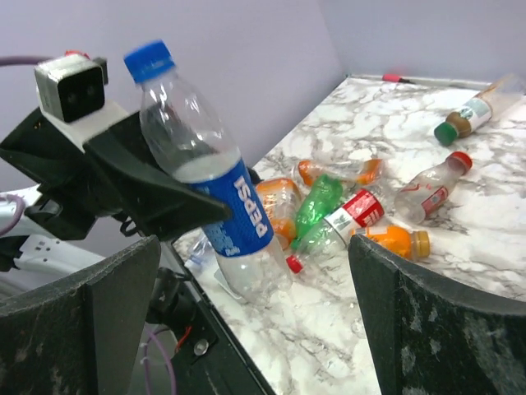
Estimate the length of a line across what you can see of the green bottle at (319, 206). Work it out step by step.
Actual span ≈ 12.8 cm
Edges: (303, 236), (334, 179)
Apparent span = √((334 − 303)² + (236 − 179)²) = 65 px
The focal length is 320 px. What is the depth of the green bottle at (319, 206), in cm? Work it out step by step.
Depth = focal length × actual span ÷ apparent span = 320 × 12.8 ÷ 65 = 63.0 cm
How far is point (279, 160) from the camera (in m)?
0.859
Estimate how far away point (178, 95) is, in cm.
21.7
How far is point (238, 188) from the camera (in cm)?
24.0
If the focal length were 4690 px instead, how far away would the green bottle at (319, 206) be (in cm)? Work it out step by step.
Depth = focal length × actual span ÷ apparent span = 4690 × 12.8 ÷ 65 = 923.6 cm
